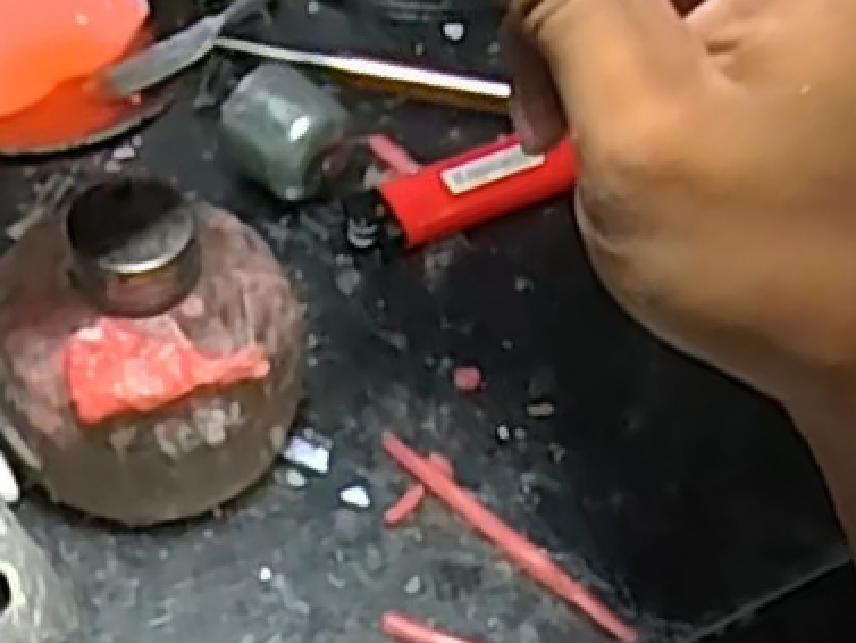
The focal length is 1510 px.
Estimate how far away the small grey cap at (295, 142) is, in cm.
42.9
